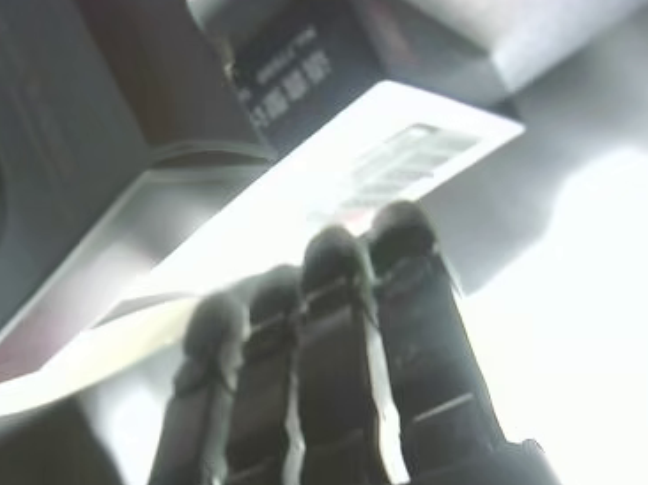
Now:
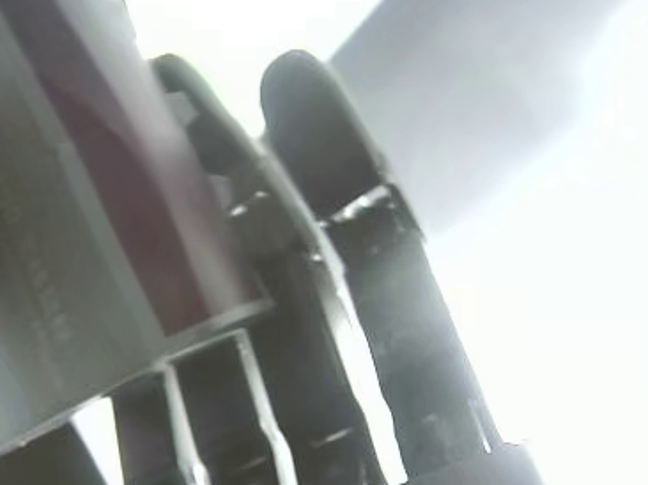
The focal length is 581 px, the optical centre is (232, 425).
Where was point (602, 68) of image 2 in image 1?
[563, 207]
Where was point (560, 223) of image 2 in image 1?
[529, 301]
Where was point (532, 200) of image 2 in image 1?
[511, 284]
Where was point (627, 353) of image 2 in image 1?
[568, 390]
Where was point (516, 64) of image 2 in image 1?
[508, 197]
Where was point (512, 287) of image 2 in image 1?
[494, 341]
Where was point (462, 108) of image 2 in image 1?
[470, 220]
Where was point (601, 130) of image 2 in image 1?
[559, 244]
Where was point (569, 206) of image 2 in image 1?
[535, 290]
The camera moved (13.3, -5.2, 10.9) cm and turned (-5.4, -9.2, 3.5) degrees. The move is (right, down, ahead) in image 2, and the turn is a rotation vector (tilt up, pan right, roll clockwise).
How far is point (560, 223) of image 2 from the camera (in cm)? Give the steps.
Same point in image 1: (529, 301)
Lens distortion: small
With the camera's turn undone = (529, 301) rotated by (5.4, 9.2, -3.5) degrees = (658, 202)
Disparity in x = 658 - 560 = 98 px
Pixels from centre = 658 - 232 = 426 px
Depth = (focal length * move right - pixels from centre * move ahead) / disparity = (581 * 13.3 - 426 * 10.9) / 98 = (7727.3 - 4643.4) / 98 = 3083.9 / 98 = 31.5 cm
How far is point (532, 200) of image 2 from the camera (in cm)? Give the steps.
Same point in image 1: (511, 284)
Lens distortion: small
With the camera's turn undone = (511, 284) rotated by (5.4, 9.2, -3.5) degrees = (635, 185)
Disparity in x = 635 - 532 = 103 px
Pixels from centre = 635 - 232 = 403 px
Depth = (focal length * move right - pixels from centre * move ahead) / disparity = (581 * 13.3 - 403 * 10.9) / 103 = (7727.3 - 4392.7) / 103 = 3334.6 / 103 = 32.4 cm
